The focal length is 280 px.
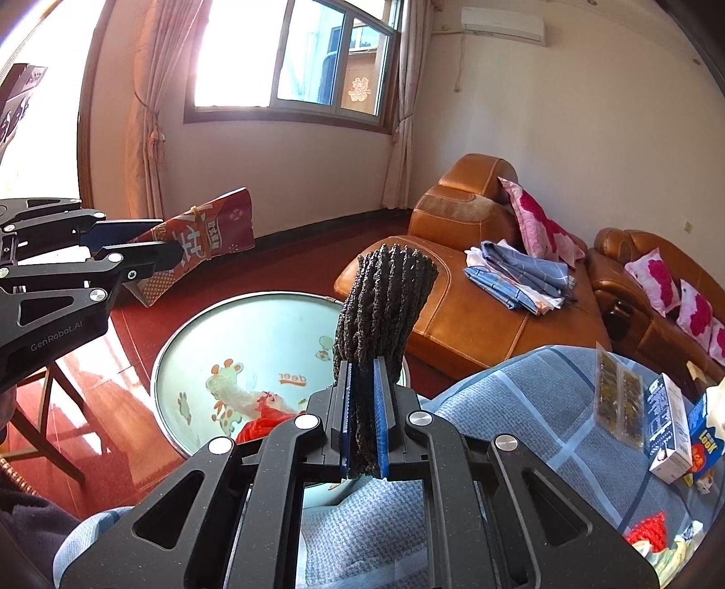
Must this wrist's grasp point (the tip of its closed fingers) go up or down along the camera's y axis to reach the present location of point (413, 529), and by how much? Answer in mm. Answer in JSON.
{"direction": "down", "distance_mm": 86}

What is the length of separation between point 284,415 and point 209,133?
142.2 centimetres

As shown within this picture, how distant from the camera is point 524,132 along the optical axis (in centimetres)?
180.9

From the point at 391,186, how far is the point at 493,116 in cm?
122.1

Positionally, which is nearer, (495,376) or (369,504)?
(369,504)

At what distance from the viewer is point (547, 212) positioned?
6.428 feet

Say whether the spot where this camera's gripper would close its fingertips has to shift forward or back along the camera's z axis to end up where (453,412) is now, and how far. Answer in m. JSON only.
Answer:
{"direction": "forward", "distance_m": 0.055}

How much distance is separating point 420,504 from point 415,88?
2801mm

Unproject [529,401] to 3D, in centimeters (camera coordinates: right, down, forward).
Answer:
(14.3, 8.8, 19.2)

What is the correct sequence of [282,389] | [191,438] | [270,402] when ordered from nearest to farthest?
[191,438] < [270,402] < [282,389]

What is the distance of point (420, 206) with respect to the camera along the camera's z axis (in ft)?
3.902

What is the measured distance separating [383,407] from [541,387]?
0.670 feet

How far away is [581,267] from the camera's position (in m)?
1.418

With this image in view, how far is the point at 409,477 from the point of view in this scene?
0.066m

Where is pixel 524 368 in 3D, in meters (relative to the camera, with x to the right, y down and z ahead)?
(0.156, 0.067, 0.225)

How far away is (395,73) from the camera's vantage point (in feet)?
6.250

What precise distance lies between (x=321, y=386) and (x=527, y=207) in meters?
1.334

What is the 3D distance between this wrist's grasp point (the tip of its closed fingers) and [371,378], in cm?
1.5

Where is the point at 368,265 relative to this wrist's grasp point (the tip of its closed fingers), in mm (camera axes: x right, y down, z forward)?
(4, -52, 7)

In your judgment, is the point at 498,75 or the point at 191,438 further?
the point at 498,75

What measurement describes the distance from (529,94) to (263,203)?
7.852 feet

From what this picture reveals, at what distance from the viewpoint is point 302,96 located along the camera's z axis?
1.514 metres

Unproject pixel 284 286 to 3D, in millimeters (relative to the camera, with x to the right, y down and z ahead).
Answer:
(-400, -60, 1468)

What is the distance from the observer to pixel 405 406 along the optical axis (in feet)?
0.287

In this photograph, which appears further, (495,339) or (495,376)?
(495,339)

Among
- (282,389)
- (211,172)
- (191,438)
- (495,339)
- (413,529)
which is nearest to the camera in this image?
(413,529)

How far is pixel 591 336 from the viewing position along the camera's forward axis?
67.3 cm
